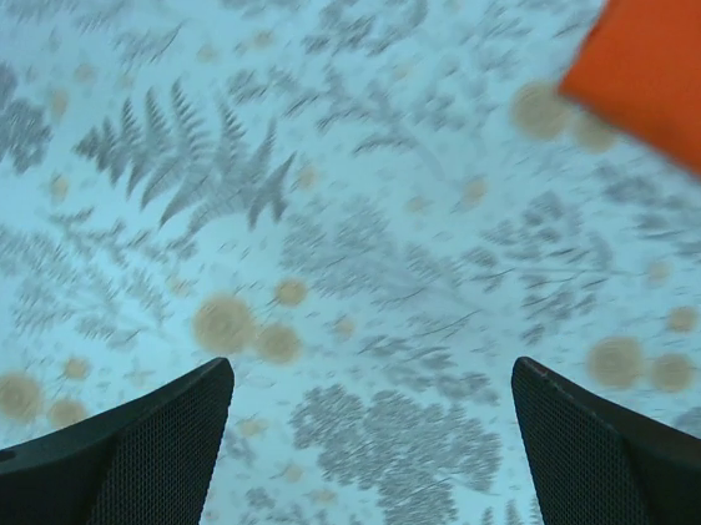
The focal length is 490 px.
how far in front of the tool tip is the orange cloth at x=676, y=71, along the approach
22.5cm
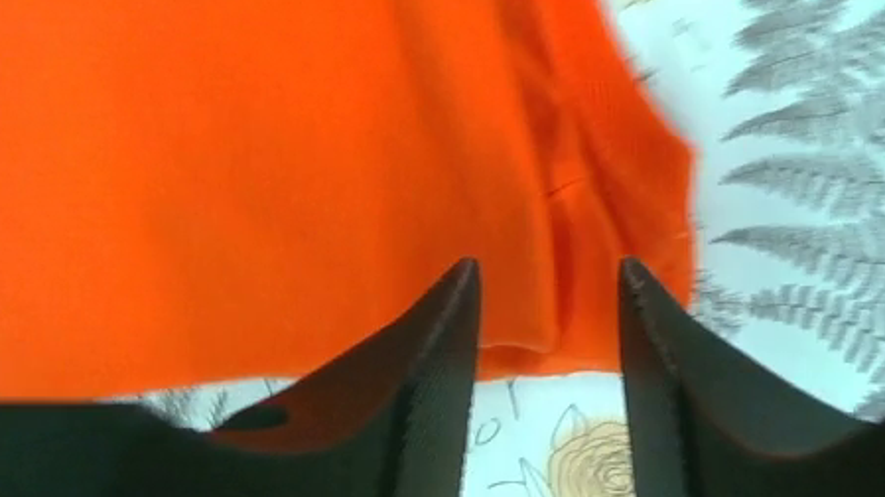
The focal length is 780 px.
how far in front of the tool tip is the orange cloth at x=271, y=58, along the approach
8.4cm
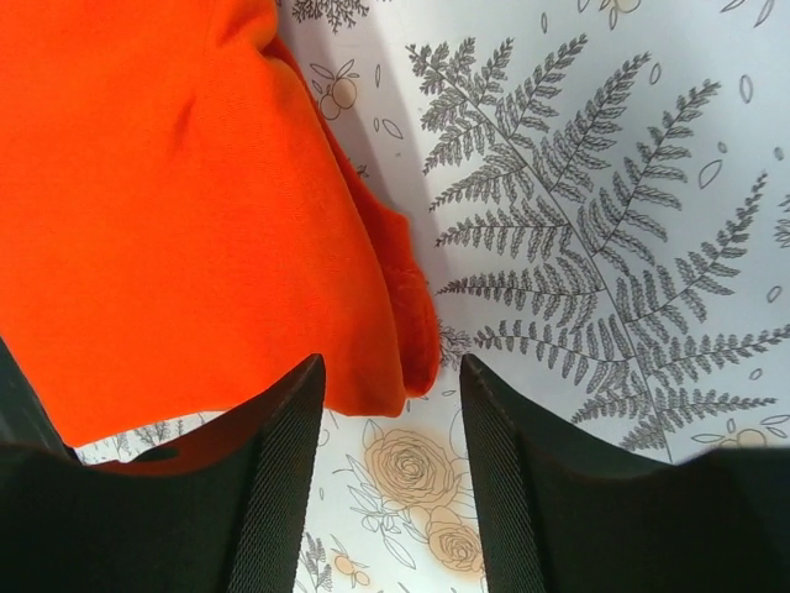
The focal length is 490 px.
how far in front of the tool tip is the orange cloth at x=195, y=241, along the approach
5.3cm
